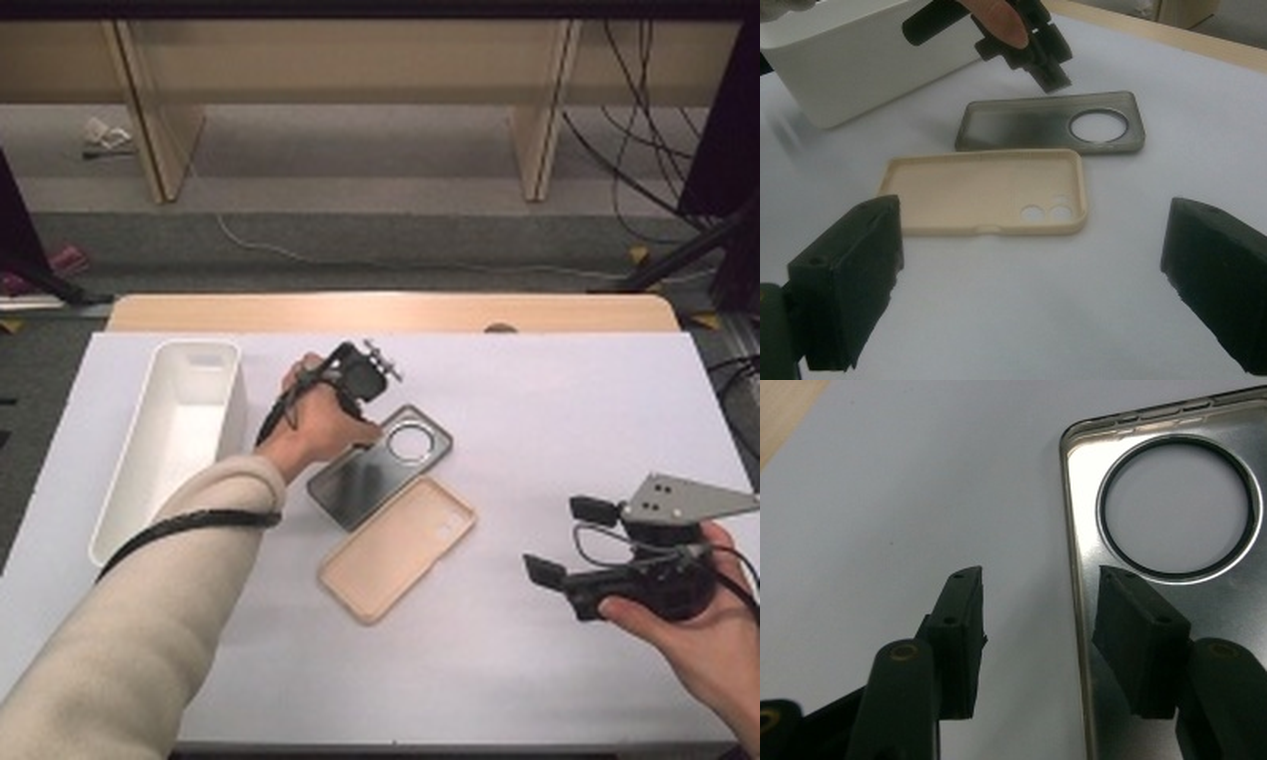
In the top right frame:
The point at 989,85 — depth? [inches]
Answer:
15.2 in
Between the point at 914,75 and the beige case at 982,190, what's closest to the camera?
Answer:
the beige case at 982,190
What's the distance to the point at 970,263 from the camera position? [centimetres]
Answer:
23.2 cm
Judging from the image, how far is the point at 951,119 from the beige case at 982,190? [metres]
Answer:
0.111 m
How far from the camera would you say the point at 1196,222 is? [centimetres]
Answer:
8.5 cm
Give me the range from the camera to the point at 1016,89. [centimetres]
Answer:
37.9 cm
